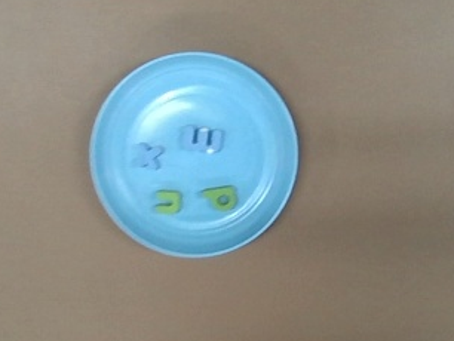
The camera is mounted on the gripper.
- From this photo, how wide is the blue plate, in centimeters? Leave out the unit.
= 19.9
